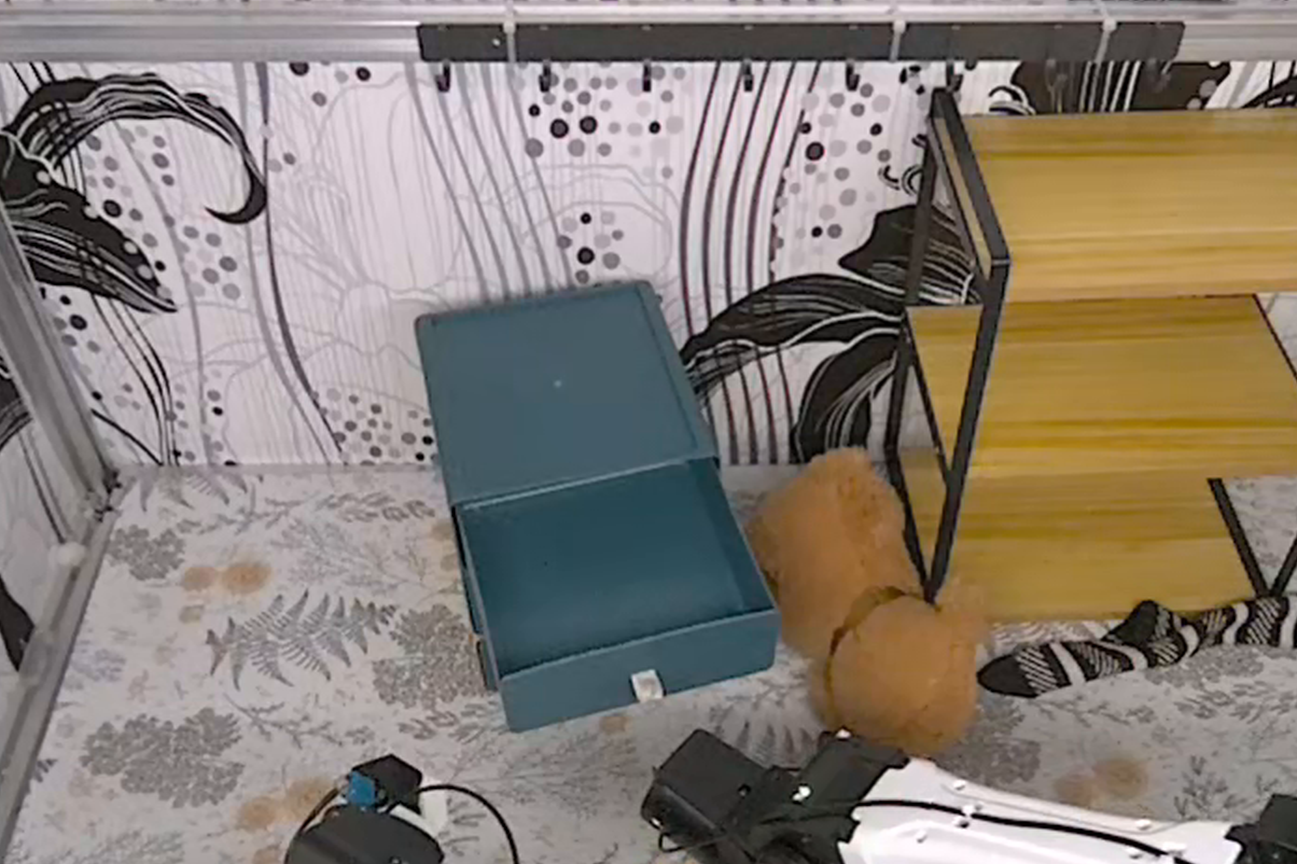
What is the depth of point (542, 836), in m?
1.007
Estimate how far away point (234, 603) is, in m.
1.145
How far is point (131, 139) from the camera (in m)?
1.017
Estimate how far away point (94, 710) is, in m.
1.081
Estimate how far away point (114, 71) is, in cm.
97.8
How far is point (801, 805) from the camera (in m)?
0.670
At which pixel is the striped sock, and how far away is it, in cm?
(1152, 633), 110.1 cm
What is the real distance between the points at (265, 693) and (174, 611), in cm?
12.6
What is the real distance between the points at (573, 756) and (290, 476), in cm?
40.8
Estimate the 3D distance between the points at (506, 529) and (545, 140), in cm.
29.9
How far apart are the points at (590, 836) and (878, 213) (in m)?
0.535
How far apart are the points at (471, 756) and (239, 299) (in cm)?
43.1
